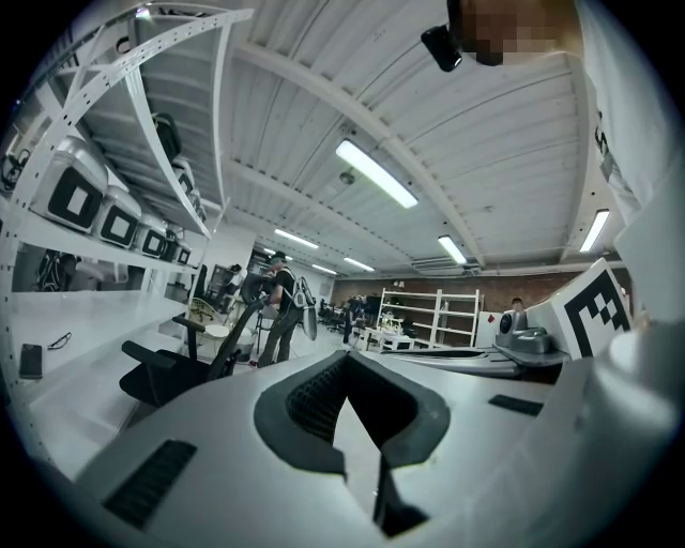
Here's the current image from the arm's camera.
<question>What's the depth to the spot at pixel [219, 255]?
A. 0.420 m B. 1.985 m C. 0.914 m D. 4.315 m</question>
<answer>D</answer>
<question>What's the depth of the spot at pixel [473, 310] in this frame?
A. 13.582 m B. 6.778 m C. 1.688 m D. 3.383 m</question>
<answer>D</answer>
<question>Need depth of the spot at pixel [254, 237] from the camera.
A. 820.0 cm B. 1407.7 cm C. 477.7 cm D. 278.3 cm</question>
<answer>C</answer>
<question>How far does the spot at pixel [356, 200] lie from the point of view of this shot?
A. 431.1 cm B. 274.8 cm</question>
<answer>B</answer>
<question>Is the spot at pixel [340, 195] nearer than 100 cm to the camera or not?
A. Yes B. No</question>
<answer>B</answer>
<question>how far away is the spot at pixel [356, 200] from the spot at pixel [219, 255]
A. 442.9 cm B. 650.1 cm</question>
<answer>A</answer>
